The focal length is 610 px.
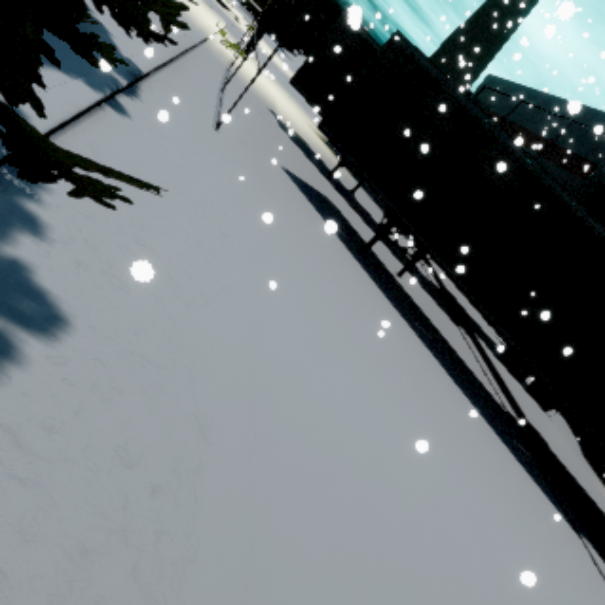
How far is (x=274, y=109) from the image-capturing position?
24690 millimetres

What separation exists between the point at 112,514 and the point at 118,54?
386 inches

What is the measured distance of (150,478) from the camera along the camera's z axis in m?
3.76

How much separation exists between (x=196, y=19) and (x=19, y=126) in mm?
23953

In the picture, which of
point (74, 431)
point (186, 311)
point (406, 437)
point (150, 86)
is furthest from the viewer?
point (150, 86)

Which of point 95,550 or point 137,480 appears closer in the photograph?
point 95,550

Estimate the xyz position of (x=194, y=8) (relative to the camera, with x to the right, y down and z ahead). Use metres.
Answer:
(-4.46, -11.84, 28.27)

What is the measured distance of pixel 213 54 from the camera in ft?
75.4

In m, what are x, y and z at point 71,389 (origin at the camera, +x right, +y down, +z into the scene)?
(-1.46, 0.58, 3.85)

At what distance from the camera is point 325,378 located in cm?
761

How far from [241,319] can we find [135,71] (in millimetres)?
6036

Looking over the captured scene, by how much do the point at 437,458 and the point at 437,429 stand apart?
3.63 feet

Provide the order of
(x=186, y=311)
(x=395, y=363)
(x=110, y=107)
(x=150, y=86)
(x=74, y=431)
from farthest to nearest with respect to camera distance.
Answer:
(x=150, y=86), (x=395, y=363), (x=110, y=107), (x=186, y=311), (x=74, y=431)

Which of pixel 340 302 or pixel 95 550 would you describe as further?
pixel 340 302

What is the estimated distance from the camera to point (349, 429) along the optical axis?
6912 mm

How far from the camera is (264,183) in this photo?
45.4 feet

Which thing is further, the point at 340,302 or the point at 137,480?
the point at 340,302

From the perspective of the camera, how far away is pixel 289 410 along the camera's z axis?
6.15 m

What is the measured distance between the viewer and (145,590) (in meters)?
3.04

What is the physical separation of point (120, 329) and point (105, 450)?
4.48 feet

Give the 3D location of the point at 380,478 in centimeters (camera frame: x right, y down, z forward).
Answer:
(87, 199, 650)

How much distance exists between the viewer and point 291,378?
6.81m

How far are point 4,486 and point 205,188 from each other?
285 inches
